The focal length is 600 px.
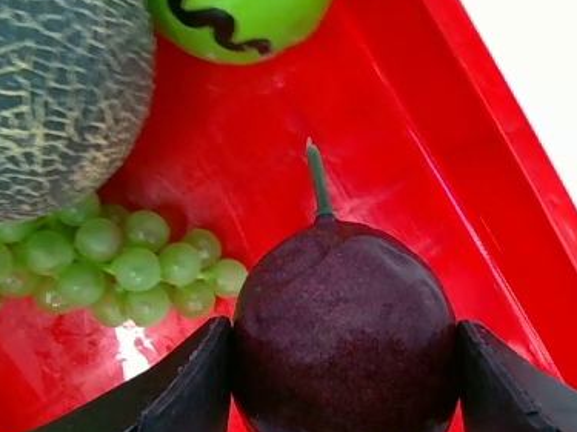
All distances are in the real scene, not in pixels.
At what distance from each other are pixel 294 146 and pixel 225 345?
17.3cm

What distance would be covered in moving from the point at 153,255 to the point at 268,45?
9.7cm

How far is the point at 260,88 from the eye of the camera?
0.956 ft

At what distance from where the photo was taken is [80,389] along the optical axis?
0.293 m

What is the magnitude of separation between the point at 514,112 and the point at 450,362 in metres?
0.125

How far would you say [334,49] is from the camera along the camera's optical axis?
292 millimetres

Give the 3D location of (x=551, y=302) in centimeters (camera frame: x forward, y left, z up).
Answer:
(26.5, -12.2, -4.0)

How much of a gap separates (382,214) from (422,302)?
16.6cm

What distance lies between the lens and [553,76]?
300 millimetres

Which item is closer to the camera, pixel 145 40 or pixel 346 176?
pixel 145 40

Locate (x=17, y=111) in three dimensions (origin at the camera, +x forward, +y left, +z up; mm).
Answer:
(175, 73, 28)

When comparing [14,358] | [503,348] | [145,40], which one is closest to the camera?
[503,348]

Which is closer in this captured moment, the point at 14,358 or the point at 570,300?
the point at 570,300

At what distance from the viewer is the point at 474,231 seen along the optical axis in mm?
296

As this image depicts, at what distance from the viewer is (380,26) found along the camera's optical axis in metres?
0.264

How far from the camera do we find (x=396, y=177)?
0.295 metres

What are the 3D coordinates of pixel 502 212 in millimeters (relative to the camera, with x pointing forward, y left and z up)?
(262, -96, 2)

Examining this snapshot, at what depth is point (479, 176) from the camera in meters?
0.262

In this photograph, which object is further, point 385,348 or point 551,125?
point 551,125

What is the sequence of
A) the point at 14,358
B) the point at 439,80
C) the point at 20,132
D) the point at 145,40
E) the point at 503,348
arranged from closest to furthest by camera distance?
1. the point at 503,348
2. the point at 20,132
3. the point at 145,40
4. the point at 439,80
5. the point at 14,358

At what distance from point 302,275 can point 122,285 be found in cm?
14.2

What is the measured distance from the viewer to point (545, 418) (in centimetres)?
8.1

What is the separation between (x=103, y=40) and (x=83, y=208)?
89mm
